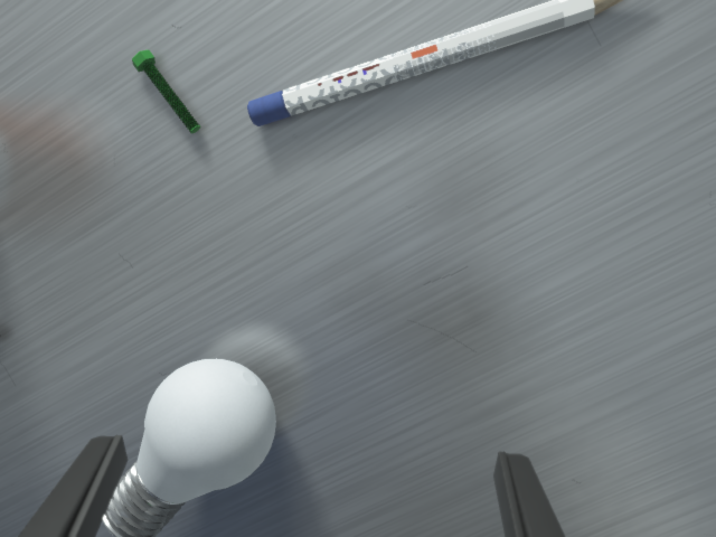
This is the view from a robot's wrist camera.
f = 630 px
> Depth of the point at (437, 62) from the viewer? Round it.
approximately 23 cm
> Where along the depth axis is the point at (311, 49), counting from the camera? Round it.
approximately 24 cm
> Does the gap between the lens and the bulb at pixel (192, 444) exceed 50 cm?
no
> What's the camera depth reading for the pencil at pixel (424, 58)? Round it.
approximately 23 cm
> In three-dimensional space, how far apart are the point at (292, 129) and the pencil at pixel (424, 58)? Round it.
approximately 6 cm
